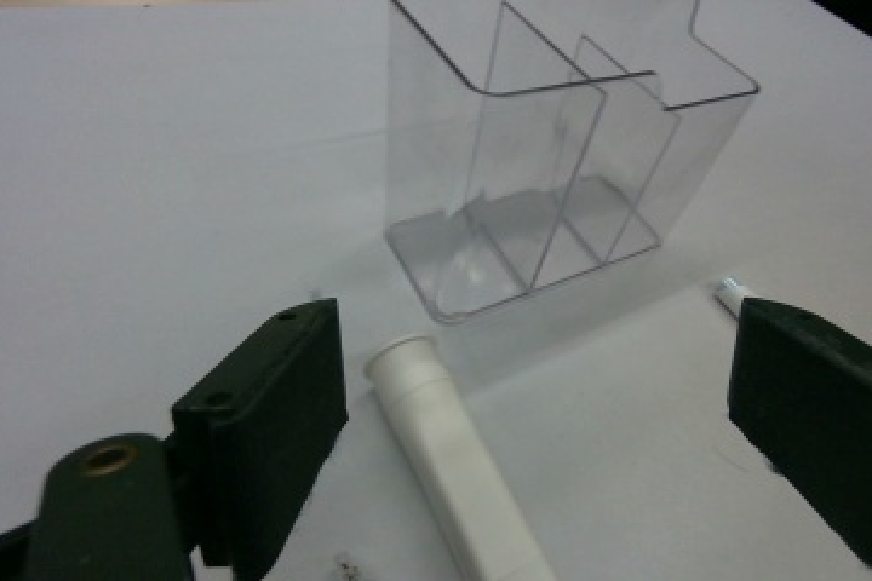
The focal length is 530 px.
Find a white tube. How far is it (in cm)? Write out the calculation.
Location: (495, 548)
Edge pixels: (424, 486), (488, 453)
Size in the image = sqrt((488 - 424)^2 + (486 - 453)^2) = 72 px
True size: about 2.1 cm
Distance from the camera = focal length * true size / size in the image = 530 * 2.1 / 72 = 15.5 cm
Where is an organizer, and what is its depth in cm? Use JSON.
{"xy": [548, 163], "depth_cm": 16.9}
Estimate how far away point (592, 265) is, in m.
0.24
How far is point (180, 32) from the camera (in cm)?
30.2
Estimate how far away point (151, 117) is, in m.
0.25
